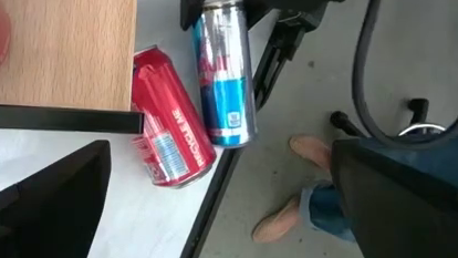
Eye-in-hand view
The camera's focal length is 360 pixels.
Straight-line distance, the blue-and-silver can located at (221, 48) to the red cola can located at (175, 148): 9.7 cm.
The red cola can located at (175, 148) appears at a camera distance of 31.0 cm.
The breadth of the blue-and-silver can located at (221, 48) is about 4.8 cm.
